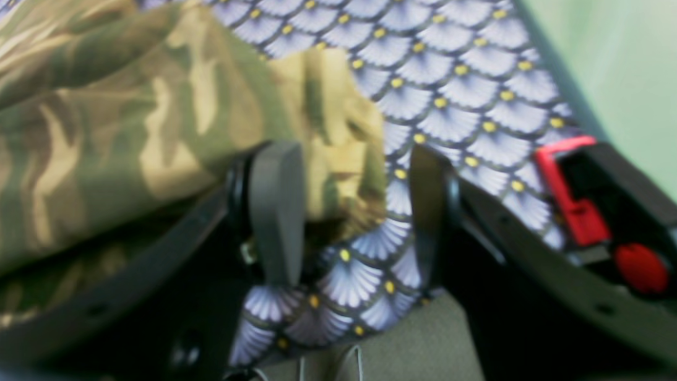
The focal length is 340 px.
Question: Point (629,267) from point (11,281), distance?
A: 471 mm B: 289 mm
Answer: B: 289 mm

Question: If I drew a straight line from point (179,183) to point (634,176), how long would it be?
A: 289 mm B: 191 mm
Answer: B: 191 mm

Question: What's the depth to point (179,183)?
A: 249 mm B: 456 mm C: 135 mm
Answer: C: 135 mm

